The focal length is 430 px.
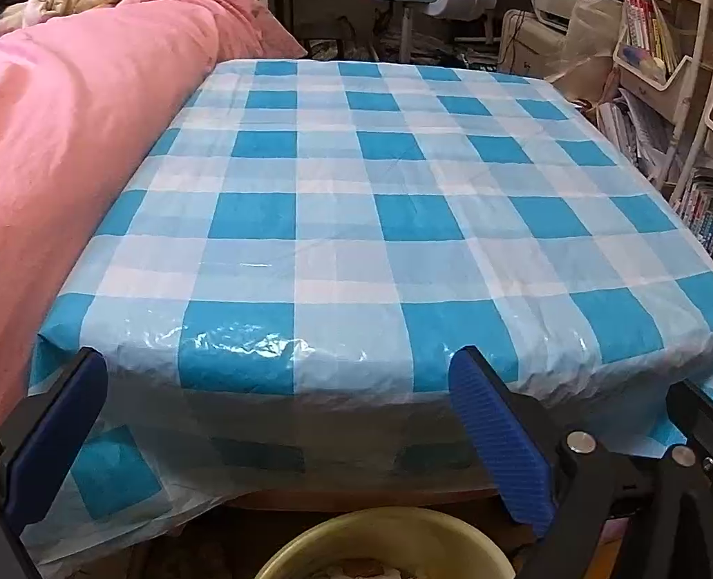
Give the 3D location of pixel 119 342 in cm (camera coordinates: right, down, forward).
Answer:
(-11.8, 3.0, 19.2)

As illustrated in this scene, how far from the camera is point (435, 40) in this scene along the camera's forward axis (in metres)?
1.573

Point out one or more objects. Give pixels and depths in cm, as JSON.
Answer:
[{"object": "bin", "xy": [479, 551], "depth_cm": 29.8}, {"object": "tablecloth", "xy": [390, 226], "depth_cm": 28.5}]

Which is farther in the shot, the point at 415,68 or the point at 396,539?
the point at 415,68

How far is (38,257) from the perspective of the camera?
0.204m

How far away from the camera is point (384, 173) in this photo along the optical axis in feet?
1.102

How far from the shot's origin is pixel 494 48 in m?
1.496

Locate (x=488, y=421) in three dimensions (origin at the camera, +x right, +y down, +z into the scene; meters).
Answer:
(0.033, 0.032, 0.096)

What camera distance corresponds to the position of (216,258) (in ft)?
0.801

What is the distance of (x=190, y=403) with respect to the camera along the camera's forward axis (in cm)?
20.6

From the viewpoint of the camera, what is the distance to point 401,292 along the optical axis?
0.785ft

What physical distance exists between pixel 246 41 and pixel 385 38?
113.5 cm

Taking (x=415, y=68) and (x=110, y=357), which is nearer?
(x=110, y=357)

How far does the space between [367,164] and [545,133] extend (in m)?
0.235

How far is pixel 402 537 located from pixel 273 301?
279 millimetres

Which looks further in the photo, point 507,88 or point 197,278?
point 507,88

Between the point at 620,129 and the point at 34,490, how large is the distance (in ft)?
4.125

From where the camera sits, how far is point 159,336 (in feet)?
0.647
